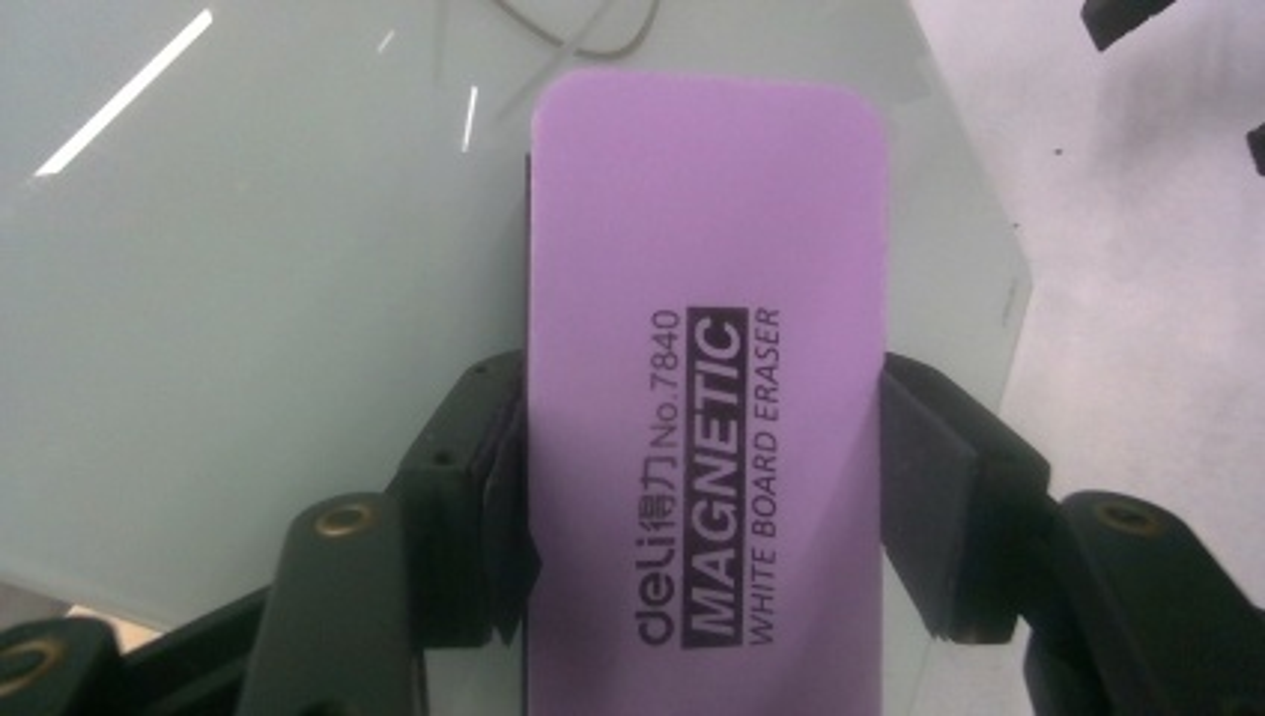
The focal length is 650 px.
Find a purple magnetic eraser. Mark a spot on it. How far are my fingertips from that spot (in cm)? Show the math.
Where the fingertips would meet: pixel (688, 401), depth ≈ 11.4 cm
Purple magnetic eraser: pixel (708, 180), depth ≈ 8.4 cm
Ahead = object depth - fingertip depth = 8.4 - 11.4 = -3.0 cm
Right of the fingertips ≈ 0.0 cm
Down from the fingertips ≈ -3.1 cm
Straight-line distance = sqrt(ahead^2 + right^2 + down^2) = sqrt((-3.0)^2 + 0.0^2 + (-3.1)^2) = 4.3 cm
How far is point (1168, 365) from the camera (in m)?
0.227
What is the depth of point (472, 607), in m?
0.066
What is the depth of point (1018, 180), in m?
0.291
